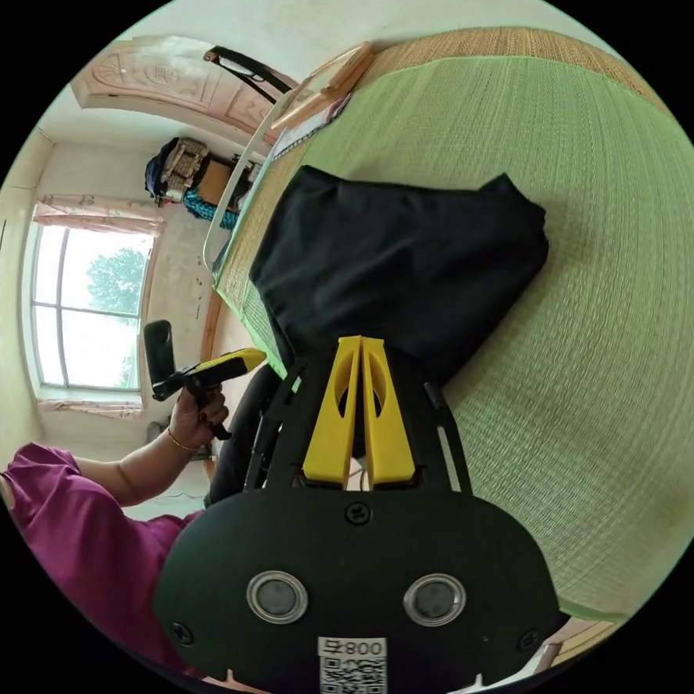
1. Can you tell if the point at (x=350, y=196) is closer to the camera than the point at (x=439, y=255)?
no
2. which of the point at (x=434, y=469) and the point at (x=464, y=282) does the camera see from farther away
the point at (x=464, y=282)
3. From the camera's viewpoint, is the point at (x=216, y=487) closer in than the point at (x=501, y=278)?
no
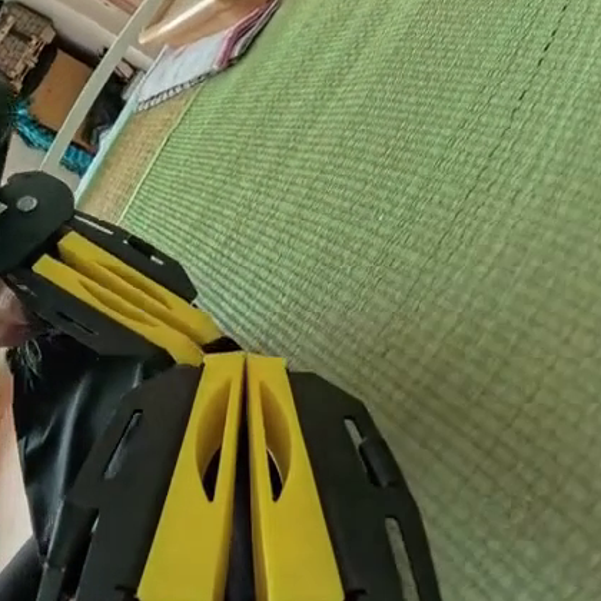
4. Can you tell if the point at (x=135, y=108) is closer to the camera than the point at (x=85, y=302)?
no
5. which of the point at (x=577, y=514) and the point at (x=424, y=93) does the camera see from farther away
the point at (x=424, y=93)
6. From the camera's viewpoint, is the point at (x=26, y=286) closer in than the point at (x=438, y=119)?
yes
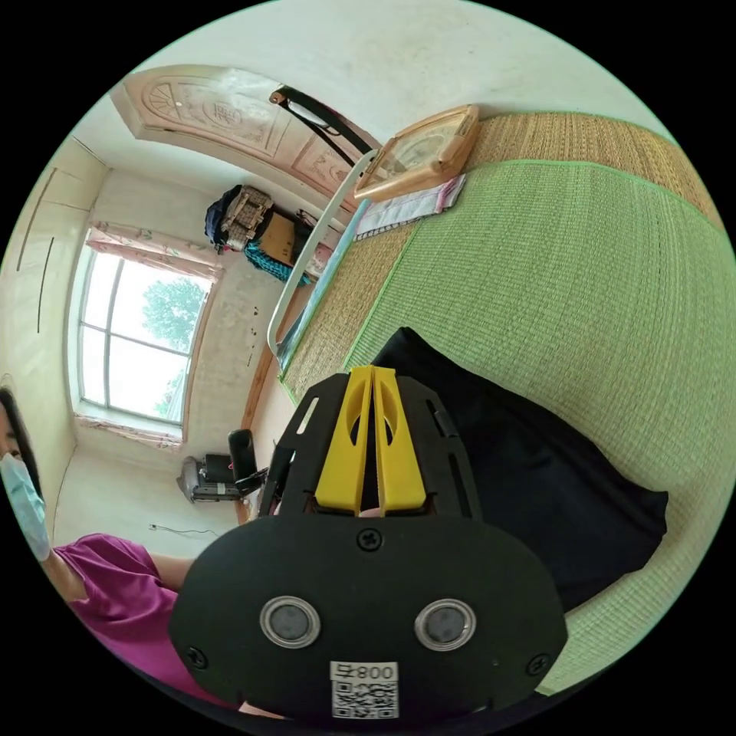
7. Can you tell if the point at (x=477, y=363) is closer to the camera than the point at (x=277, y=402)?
yes
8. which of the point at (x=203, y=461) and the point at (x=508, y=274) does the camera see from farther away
the point at (x=203, y=461)
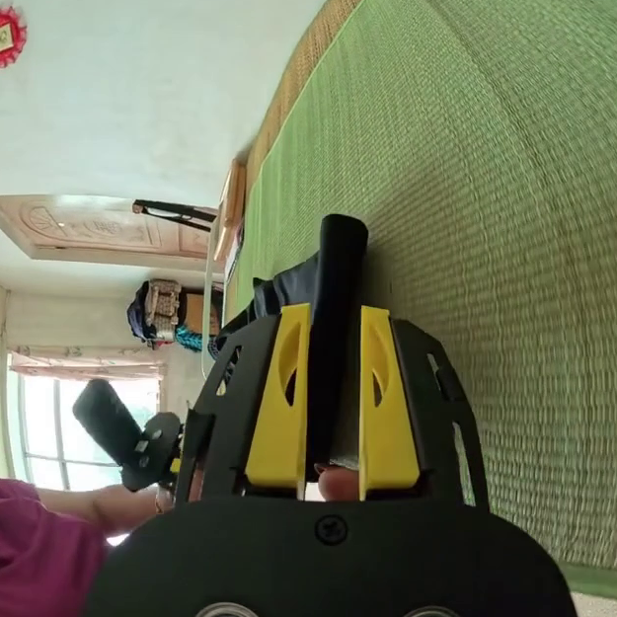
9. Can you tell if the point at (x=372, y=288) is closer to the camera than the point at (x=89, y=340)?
yes
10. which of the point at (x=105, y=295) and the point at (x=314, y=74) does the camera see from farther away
the point at (x=105, y=295)
